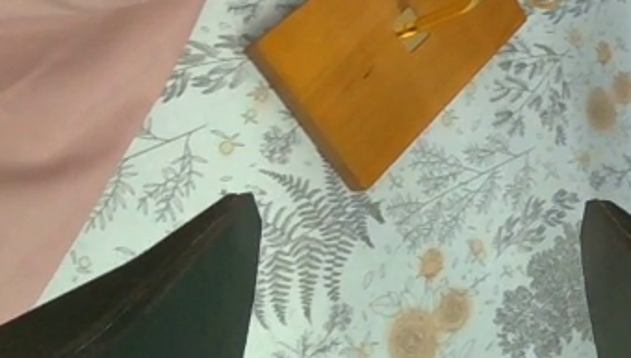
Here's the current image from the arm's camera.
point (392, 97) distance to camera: 21 inches.
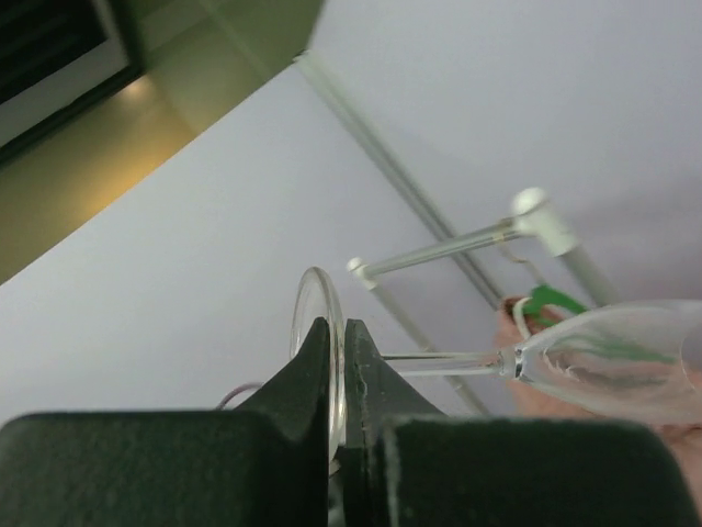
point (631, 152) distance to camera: 21 inches.
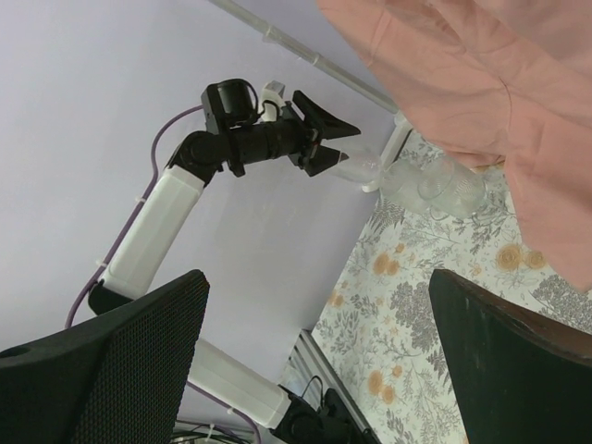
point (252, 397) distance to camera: 22 inches.
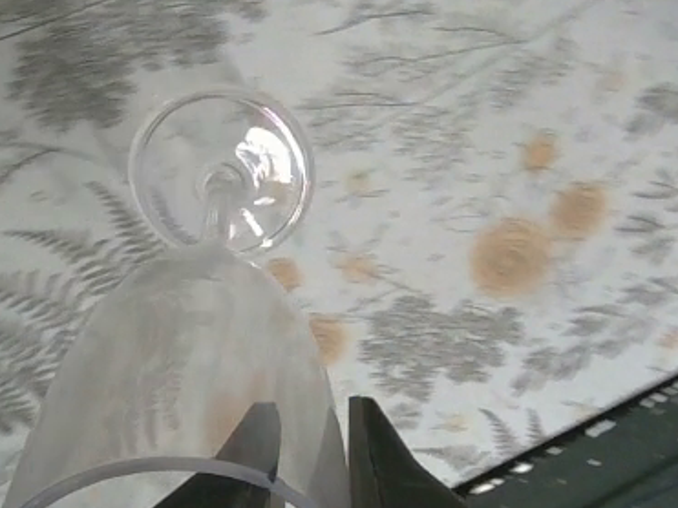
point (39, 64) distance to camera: 13 inches.
